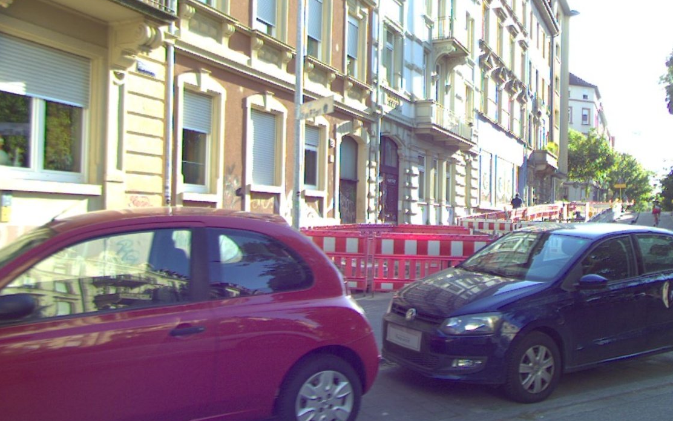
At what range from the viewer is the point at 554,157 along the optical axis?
53.8 m

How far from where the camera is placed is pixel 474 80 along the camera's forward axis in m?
30.1

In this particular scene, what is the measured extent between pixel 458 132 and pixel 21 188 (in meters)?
18.8

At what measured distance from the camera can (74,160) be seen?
996cm

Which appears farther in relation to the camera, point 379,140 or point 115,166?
point 379,140

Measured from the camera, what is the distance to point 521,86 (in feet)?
130

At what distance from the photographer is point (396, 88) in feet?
68.7

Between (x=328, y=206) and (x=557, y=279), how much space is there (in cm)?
1186

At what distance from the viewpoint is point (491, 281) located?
5247 mm

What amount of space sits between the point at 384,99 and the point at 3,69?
1314cm

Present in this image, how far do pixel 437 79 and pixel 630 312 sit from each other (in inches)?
808

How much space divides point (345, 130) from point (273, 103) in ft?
13.6

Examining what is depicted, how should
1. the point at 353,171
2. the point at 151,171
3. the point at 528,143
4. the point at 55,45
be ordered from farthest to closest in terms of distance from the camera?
1. the point at 528,143
2. the point at 353,171
3. the point at 151,171
4. the point at 55,45

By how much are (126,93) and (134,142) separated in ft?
2.60

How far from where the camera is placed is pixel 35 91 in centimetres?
912

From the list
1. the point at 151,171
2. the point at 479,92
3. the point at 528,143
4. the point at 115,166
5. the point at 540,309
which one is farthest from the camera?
the point at 528,143

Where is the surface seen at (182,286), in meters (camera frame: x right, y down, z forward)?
(-0.92, 0.44, 3.68)

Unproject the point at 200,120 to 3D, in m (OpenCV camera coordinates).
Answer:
(-2.74, -1.76, 12.37)

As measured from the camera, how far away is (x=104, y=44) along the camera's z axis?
32.5 ft

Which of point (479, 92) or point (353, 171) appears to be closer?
point (353, 171)

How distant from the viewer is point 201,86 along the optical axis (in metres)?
12.1

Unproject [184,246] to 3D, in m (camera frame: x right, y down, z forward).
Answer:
(-0.93, 0.22, 3.75)

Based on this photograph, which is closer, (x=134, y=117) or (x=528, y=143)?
(x=134, y=117)
